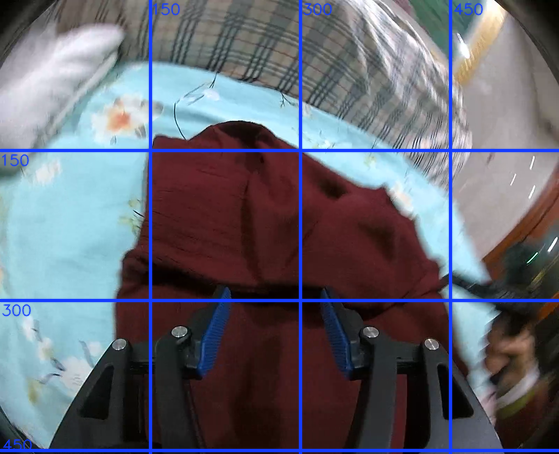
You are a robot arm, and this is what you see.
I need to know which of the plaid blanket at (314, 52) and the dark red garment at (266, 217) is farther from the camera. plaid blanket
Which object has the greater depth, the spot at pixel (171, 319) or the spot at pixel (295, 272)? spot at pixel (295, 272)
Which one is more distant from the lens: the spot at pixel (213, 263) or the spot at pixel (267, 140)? spot at pixel (267, 140)
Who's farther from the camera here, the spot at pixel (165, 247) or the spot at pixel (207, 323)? spot at pixel (165, 247)
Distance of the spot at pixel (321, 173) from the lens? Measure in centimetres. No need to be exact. 26
